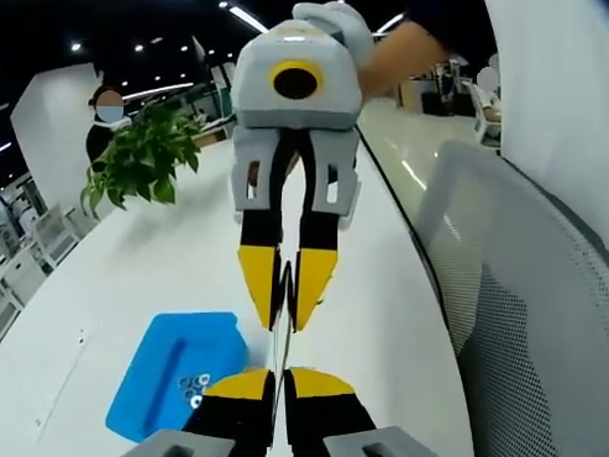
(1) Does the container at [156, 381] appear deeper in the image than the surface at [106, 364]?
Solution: no
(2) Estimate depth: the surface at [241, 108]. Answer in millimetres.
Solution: 141 mm
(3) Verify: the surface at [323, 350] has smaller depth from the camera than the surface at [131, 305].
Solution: yes
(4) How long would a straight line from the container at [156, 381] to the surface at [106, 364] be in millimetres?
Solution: 133 mm
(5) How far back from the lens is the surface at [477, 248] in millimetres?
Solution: 278 mm
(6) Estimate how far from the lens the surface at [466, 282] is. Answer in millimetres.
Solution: 286 mm
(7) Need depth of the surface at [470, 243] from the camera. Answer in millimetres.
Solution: 294 mm
